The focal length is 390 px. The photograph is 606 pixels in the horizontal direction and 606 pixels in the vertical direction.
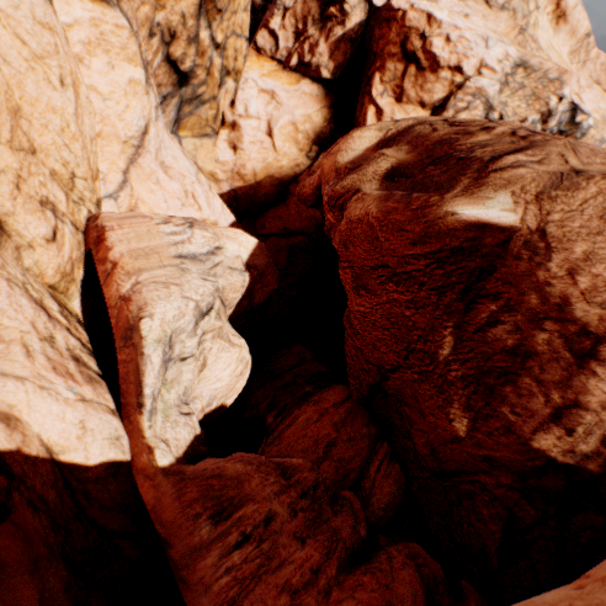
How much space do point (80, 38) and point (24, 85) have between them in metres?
4.91

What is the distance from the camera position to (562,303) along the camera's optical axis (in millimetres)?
8932

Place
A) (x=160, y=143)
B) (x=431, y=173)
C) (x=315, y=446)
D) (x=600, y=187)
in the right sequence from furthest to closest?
(x=160, y=143) → (x=315, y=446) → (x=431, y=173) → (x=600, y=187)

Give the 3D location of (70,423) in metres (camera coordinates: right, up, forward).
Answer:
(-4.99, -2.62, 8.71)

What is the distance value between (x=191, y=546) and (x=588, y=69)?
49.9 meters

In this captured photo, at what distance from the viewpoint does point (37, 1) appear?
12.2m

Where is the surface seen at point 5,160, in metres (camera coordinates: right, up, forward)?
(-7.31, 3.48, 10.31)

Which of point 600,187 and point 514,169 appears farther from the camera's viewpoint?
point 514,169

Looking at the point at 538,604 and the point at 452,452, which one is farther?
the point at 452,452

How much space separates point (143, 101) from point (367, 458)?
55.9ft

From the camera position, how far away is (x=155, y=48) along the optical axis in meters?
21.1

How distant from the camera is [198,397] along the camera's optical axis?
13.0 meters

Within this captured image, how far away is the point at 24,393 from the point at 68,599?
380 centimetres

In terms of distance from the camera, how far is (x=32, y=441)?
7624 millimetres

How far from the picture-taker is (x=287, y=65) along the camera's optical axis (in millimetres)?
30522

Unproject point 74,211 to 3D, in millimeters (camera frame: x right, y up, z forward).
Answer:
(-7531, 3003, 13638)

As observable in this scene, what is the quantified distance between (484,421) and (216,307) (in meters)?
9.02

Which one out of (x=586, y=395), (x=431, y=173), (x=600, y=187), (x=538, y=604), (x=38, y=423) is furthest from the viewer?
(x=431, y=173)

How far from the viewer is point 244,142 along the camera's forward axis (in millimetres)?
29126

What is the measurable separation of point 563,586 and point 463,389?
6.22m

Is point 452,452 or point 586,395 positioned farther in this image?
point 452,452

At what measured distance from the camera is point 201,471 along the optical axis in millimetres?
8894

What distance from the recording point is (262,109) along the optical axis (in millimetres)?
29051
